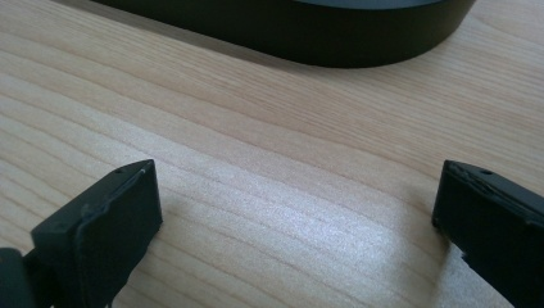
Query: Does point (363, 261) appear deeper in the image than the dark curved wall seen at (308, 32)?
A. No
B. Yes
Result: A
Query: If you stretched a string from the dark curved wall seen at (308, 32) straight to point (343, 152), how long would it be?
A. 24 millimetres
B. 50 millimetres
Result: B
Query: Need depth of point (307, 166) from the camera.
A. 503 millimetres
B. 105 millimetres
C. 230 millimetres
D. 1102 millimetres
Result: B
